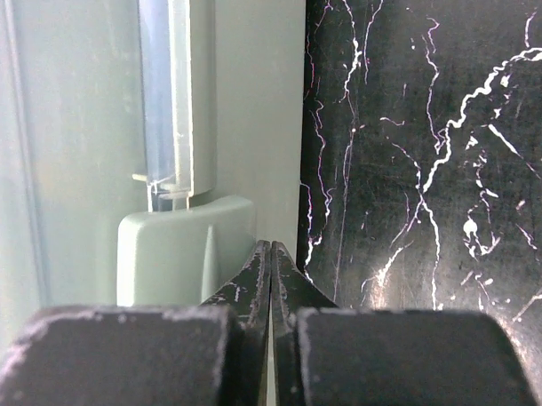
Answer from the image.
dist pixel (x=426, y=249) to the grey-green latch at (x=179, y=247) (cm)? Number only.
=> 13.5
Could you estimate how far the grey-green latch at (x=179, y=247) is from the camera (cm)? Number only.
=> 11.4
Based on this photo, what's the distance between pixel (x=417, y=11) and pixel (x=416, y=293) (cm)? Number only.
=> 14.8
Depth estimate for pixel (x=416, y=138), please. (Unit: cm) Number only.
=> 18.1
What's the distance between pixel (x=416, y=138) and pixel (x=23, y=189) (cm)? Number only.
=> 17.3
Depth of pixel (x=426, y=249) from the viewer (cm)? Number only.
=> 18.6
